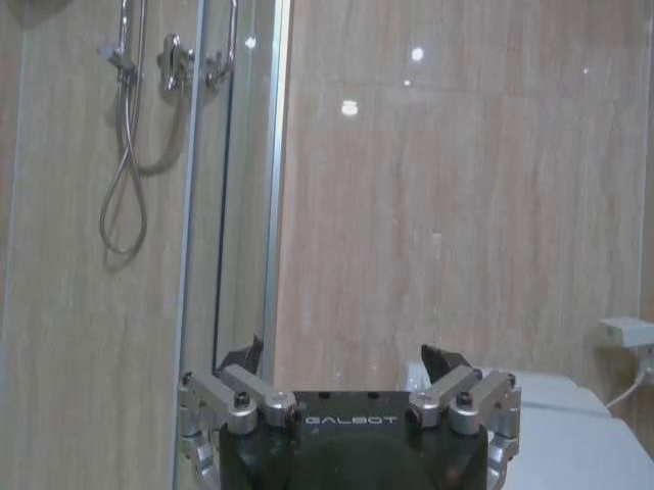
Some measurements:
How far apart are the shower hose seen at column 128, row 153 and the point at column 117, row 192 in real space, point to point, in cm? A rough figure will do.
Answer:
Estimated: 9 cm.
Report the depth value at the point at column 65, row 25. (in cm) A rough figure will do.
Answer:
Looks like 104 cm.
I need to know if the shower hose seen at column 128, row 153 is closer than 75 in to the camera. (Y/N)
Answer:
Y
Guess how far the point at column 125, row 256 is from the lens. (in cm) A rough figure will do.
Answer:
I'd say 99 cm.
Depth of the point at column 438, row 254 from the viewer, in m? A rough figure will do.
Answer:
The depth is 0.94 m.
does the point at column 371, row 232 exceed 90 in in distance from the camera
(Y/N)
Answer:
N
